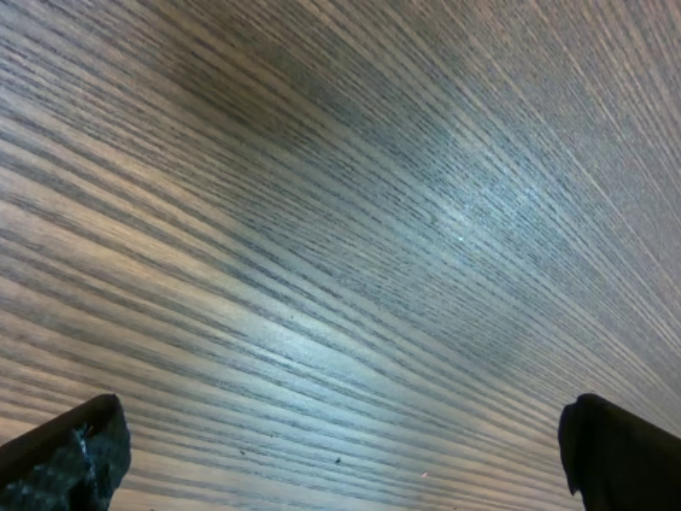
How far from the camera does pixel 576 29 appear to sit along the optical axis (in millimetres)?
113

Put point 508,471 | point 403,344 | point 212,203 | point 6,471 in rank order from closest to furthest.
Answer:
point 6,471 < point 212,203 < point 403,344 < point 508,471

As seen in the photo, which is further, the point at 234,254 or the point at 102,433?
the point at 234,254

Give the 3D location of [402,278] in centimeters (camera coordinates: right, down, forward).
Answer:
(2.0, 0.7, 14.6)

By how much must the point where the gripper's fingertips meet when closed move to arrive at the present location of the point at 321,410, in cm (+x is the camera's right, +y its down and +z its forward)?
(-0.9, 2.5, 7.9)

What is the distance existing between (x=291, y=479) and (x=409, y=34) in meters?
0.18

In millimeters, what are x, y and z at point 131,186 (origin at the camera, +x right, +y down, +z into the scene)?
(-48, -16, 106)

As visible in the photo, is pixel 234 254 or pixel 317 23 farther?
pixel 234 254

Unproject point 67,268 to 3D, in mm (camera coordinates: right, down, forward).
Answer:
(-67, 3, 114)

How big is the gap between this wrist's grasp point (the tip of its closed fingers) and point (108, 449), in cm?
4.7

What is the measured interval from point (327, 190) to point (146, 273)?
51 mm

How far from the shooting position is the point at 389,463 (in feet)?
0.70

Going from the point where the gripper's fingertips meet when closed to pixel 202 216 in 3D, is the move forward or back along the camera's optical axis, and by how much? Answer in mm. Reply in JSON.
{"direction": "forward", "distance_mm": 20}

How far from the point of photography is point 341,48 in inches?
3.98

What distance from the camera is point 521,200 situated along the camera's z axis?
0.464 feet

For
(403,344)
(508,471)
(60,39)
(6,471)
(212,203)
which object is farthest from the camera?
(508,471)

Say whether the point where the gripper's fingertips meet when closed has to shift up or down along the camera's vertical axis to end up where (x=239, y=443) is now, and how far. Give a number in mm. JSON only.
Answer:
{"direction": "down", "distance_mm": 37}

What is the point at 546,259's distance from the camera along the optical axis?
0.525ft

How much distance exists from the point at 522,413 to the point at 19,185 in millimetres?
220

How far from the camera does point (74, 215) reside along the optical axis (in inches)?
4.20

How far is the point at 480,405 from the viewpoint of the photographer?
0.20 meters

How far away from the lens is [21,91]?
9.0 cm

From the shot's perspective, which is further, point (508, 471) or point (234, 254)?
point (508, 471)

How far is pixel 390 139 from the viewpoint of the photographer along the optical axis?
117 millimetres

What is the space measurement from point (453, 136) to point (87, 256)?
97 millimetres

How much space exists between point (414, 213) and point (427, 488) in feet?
0.57

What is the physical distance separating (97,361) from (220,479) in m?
0.08
